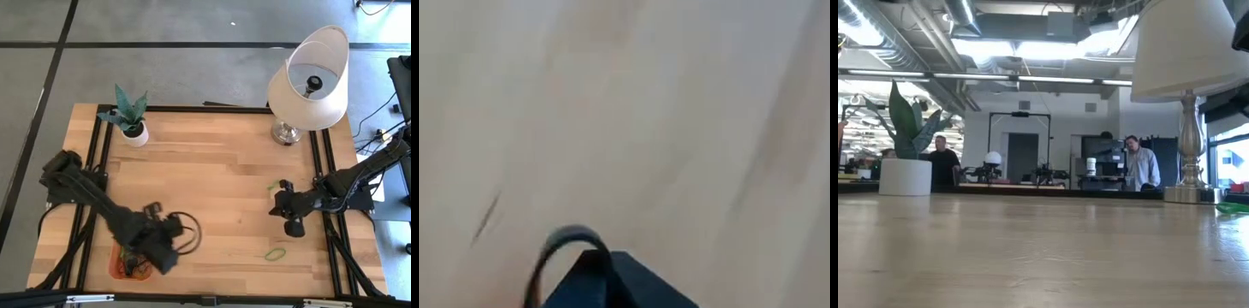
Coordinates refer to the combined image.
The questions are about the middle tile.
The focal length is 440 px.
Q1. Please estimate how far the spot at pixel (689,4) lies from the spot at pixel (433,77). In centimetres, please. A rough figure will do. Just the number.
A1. 16

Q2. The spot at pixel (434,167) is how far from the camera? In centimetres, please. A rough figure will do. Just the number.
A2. 26

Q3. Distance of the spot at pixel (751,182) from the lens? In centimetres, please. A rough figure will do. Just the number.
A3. 28

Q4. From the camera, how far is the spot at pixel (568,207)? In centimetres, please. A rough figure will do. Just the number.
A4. 27

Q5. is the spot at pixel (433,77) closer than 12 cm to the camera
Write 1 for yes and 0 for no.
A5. 0

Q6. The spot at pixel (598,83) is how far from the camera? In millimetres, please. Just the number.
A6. 277

